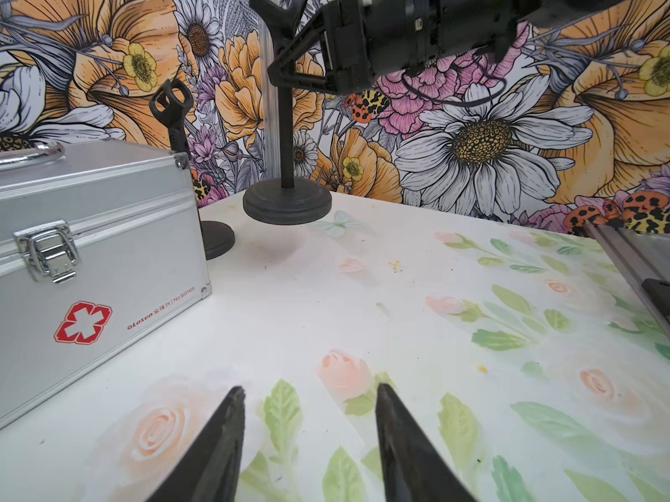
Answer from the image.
Which is more close to camera, the spot at (x=612, y=356) or the spot at (x=497, y=482)? Use a full sentence.
Answer:
Comparing the spot at (x=612, y=356) and the spot at (x=497, y=482), the smaller distance from the camera belongs to the spot at (x=497, y=482).
Checking: how far is the spot at (x=408, y=164) from my camera right now? Use a full sentence.
Answer:
The spot at (x=408, y=164) is at a depth of 0.684 meters.
i need the depth for the spot at (x=503, y=155)
Use a full sentence.
Answer:
From the lens, the spot at (x=503, y=155) is about 0.599 meters away.
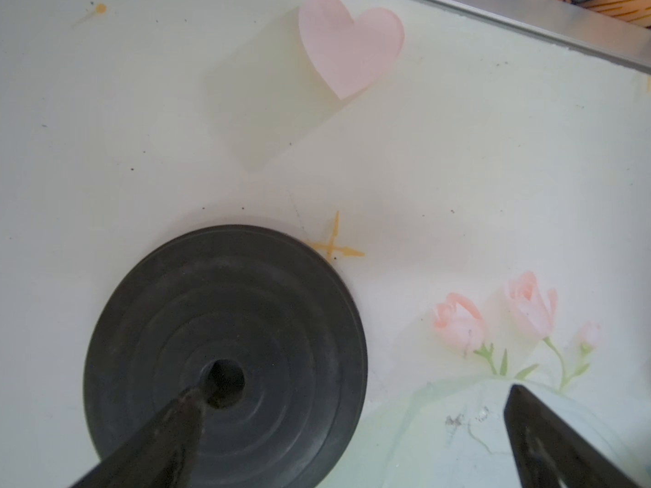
Checking: how far is the spot at (x=614, y=471) from my camera right now? Use a full sentence.
Answer:
The spot at (x=614, y=471) is at a depth of 0.059 meters.
i need the depth for the spot at (x=170, y=145)
Use a full sentence.
Answer:
From the lens, the spot at (x=170, y=145) is about 0.160 meters away.
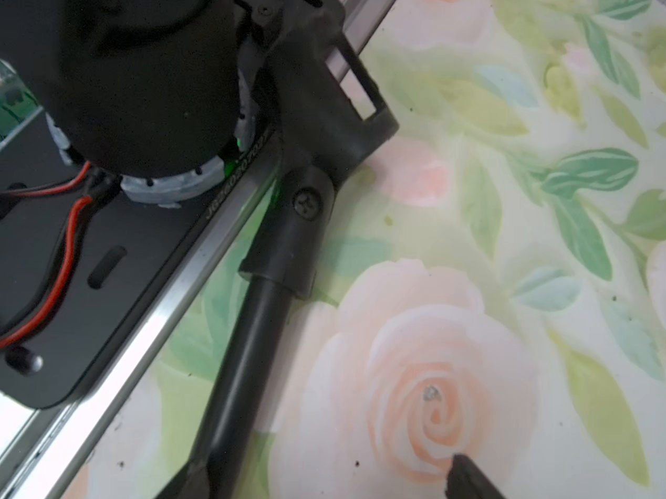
Checking: how far is the spot at (x=408, y=240) from my camera right now? Use a full sentence.
Answer:
The spot at (x=408, y=240) is at a depth of 0.157 meters.
i need the depth for the spot at (x=599, y=43)
Use a full sentence.
Answer:
From the lens, the spot at (x=599, y=43) is about 0.226 meters away.
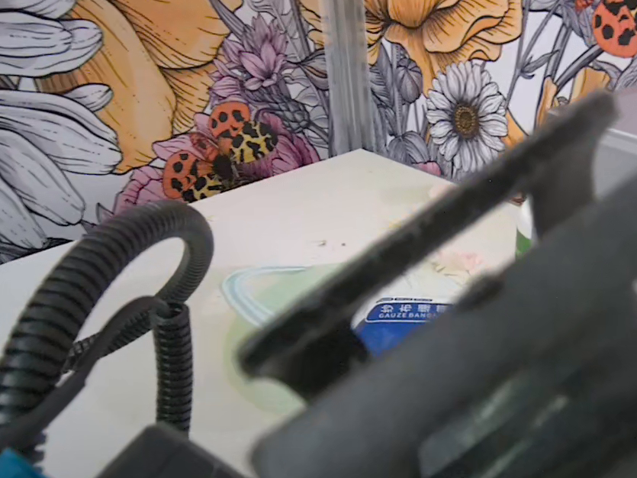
Checking: how far is the spot at (x=8, y=92) from my camera right now? Use a full sentence.
Answer:
The spot at (x=8, y=92) is at a depth of 0.565 meters.
i need the depth for the spot at (x=176, y=89)
Use a full sentence.
Answer:
From the lens, the spot at (x=176, y=89) is about 0.644 meters away.
